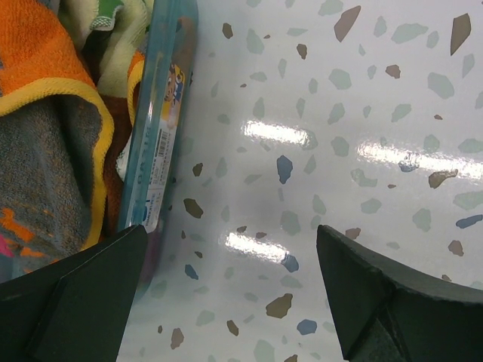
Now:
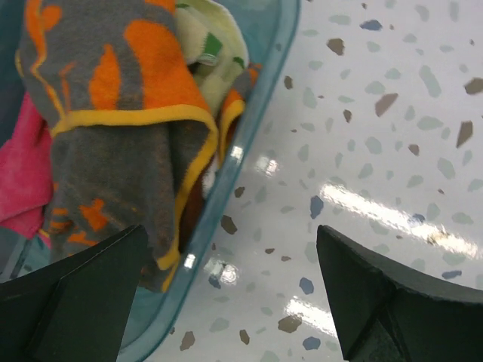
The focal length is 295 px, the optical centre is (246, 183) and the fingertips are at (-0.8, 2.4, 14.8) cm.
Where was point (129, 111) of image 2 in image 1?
out of view
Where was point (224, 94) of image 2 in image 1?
[131, 60]
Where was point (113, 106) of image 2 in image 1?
out of view
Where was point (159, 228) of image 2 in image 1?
[63, 228]
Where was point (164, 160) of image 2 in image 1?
[53, 150]
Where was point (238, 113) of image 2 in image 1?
[139, 78]
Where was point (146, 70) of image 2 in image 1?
[3, 50]
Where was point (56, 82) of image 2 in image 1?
out of view
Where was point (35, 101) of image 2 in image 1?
out of view
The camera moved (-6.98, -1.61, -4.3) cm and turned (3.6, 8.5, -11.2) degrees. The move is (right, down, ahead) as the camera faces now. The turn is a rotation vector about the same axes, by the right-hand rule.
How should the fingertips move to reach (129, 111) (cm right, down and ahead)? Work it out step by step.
In image 1: out of view, so can't triangulate
Estimated depth ≈ 17.0 cm
Right of the camera = (x - centre x) * depth / focal length = (129 - 246) * 17.0 / 295 = -6.7 cm
Down from the camera = (y - centre y) * depth / focal length = (111 - 183) * 17.0 / 295 = -4.1 cm
From the fingertips = (right, down, depth) - fingertips = (-6.7, -4.1, 17.0) - (-0.8, 2.4, 14.8) = (-5.9, -6.5, 2.2) cm
Is that point where the fingertips would close? no
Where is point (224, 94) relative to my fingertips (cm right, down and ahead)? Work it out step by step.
In image 1: (131, 60)
Lens distortion: small
With the camera's turn undone = (131, 60) rotated by (-3.6, -8.5, 11.2) degrees = (108, 49)
Shift in x = 108 - 224 = -116 px
Pixels from centre = 108 - 246 = -138 px
Depth = (focal length * move right - pixels from centre * move ahead) / shift = (295 * (-6.98) - (-138) * (-4.3)) / (-116) = (-2059.1 - 593.4) / (-116) = -2652.5 / (-116) = 22.9 cm
Right of the camera = (x - centre x) * depth / focal length = (224 - 246) * 22.9 / 295 = -1.7 cm
Down from the camera = (y - centre y) * depth / focal length = (94 - 183) * 22.9 / 295 = -6.9 cm
From the fingertips = (right, down, depth) - fingertips = (-1.7, -6.9, 22.9) - (-0.8, 2.4, 14.8) = (-0.9, -9.3, 8.1) cm
Is that point where the fingertips would close? no
